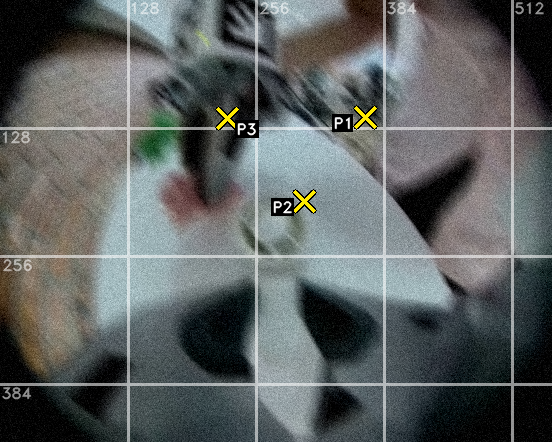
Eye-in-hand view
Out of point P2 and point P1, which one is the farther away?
point P1
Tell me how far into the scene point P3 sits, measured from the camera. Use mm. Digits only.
78
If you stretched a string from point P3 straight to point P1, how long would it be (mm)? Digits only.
2960
